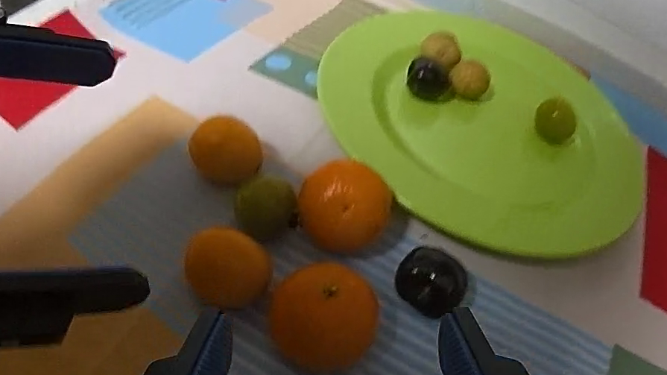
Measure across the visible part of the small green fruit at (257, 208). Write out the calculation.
Physical span ≈ 2.8 cm
Edge pixels: (234, 208), (296, 208)
Span in pixels = 296 − 234 = 62 px
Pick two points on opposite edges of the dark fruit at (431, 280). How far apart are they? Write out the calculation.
Physical span ≈ 2.7 cm
Edge pixels: (412, 307), (451, 255)
Span in pixels = √((451 − 412)² + (307 − 255)²) = 65 px
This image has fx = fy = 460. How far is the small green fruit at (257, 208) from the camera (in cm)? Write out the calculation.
Distance = focal length × physical span ÷ span in pixels = 460 × 2.8 ÷ 62 = 20.8 cm
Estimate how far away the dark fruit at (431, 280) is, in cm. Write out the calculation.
Distance = focal length × physical span ÷ span in pixels = 460 × 2.7 ÷ 65 = 19.1 cm
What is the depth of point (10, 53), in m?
0.12
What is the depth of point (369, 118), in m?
0.25
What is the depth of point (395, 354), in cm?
18.1
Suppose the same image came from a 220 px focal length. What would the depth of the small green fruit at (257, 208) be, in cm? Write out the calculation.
Distance = focal length × physical span ÷ span in pixels = 220 × 2.8 ÷ 62 = 9.9 cm
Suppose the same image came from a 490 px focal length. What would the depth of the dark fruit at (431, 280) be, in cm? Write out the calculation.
Distance = focal length × physical span ÷ span in pixels = 490 × 2.7 ÷ 65 = 20.4 cm
